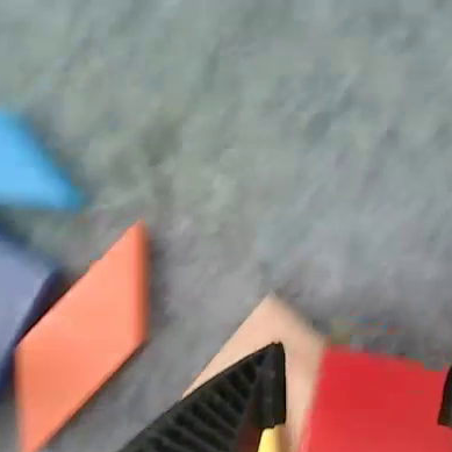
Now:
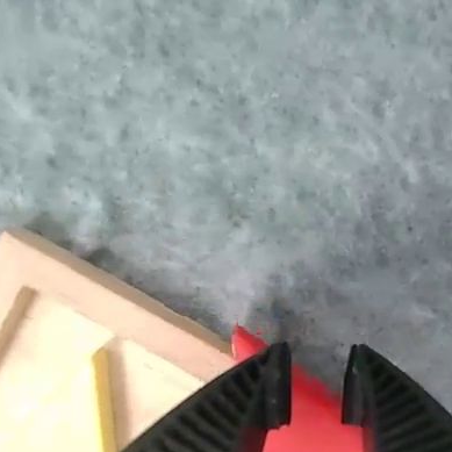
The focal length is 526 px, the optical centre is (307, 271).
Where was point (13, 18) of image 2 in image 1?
[354, 194]
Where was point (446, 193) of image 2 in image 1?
out of view
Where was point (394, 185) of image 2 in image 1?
out of view
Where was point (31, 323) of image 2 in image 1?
hidden
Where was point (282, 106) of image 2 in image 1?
out of view
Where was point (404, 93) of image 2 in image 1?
out of view
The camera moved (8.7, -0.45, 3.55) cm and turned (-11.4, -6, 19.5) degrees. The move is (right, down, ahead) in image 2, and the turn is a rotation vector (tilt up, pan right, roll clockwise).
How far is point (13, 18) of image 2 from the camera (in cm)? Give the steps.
Same point in image 1: (354, 194)
Lens distortion: small
Corrected for the turn = (354, 194) rotated by (11.4, 6, -19.5) degrees = (364, 61)
Disparity in x = 364 - 13 = 351 px
Pixels from centre = 364 - 307 = 57 px
Depth = (focal length × move right - pixels from centre × move ahead) / disparity = (526 × 8.7 - 57 × 3.55) / 351 = (4576.2 - 202.35) / 351 = 4373.85 / 351 = 12.5 cm
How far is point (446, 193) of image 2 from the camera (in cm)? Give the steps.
Same point in image 1: out of view, so can't triangulate
Depth by eye ≈ 13.2 cm
